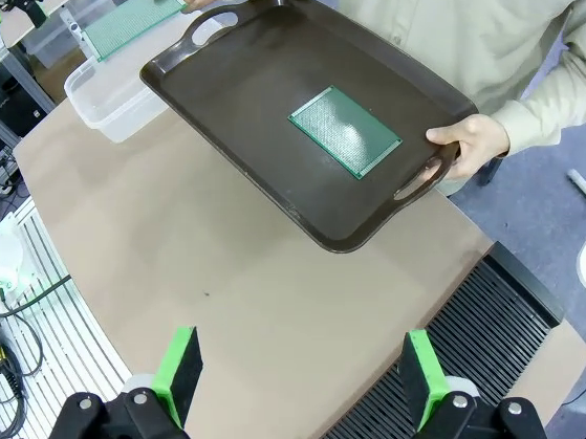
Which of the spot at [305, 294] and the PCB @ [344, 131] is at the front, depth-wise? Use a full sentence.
Between the spot at [305, 294] and the PCB @ [344, 131], the lens is nearest to the PCB @ [344, 131].
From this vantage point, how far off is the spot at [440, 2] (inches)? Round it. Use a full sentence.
The distance from the camera to the spot at [440, 2] is 17 inches.
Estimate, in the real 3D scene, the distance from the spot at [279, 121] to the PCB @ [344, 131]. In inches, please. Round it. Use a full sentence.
The Euclidean distance from the spot at [279, 121] to the PCB @ [344, 131] measures 3 inches.
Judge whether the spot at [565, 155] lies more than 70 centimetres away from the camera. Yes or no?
yes
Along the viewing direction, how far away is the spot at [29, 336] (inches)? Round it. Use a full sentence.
From where the picture was taken, the spot at [29, 336] is about 28 inches away.
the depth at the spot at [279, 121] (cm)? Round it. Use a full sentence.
From the viewpoint of this photo, the spot at [279, 121] is 46 centimetres away.
